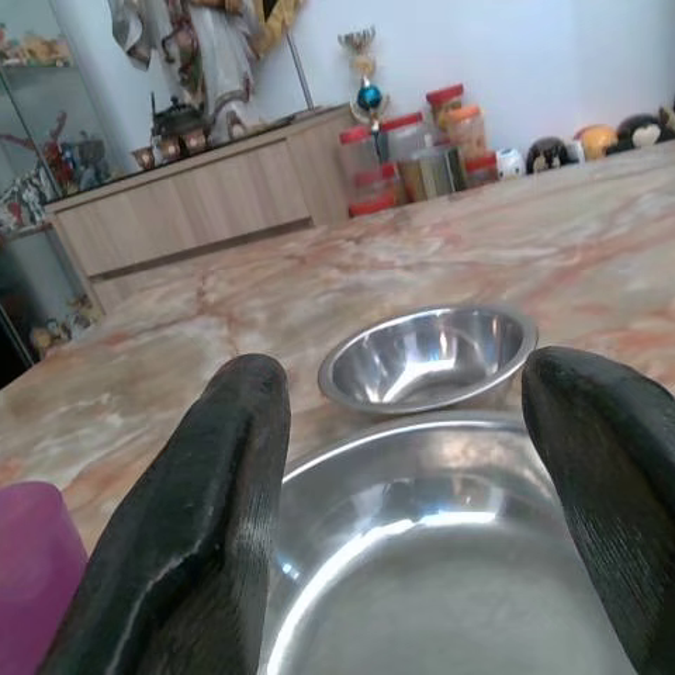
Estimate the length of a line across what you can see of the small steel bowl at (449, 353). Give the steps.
Physical span ≈ 12.4 cm
Endpoints: (320, 386), (536, 332)
Span in pixels = √((536 - 320)² + (386 - 332)²) = 223 px
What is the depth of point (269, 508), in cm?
8.0
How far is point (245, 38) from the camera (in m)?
1.379
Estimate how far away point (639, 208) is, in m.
0.588
